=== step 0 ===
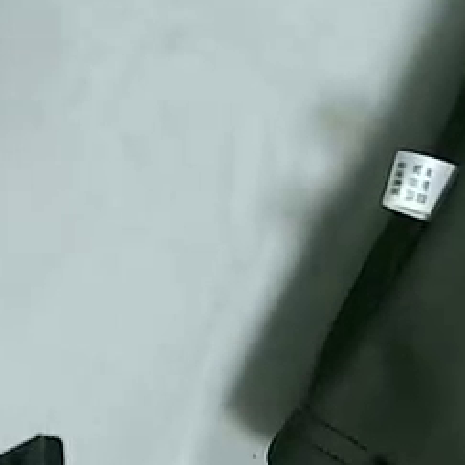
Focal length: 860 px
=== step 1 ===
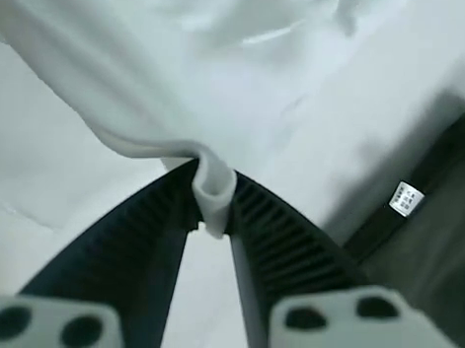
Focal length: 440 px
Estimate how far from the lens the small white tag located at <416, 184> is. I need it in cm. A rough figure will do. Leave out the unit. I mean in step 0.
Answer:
21
